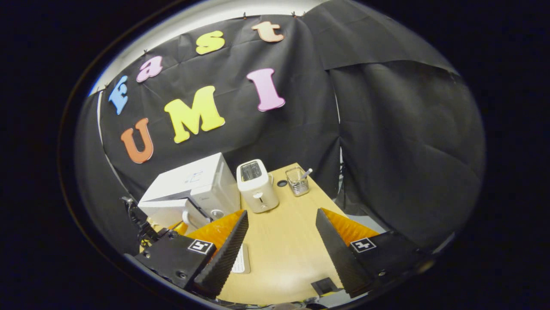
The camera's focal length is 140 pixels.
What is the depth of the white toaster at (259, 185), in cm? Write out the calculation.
True size ≈ 12.5 cm
Opposite edges: (240, 192), (272, 181)
Apparent size = √((272 - 240)² + (192 - 181)²) = 34 px
Distance = focal length · true size / apparent size = 140 · 12.5 / 34 = 51.5 cm
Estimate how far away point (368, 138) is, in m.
0.711
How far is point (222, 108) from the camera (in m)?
0.725
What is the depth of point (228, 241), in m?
0.080
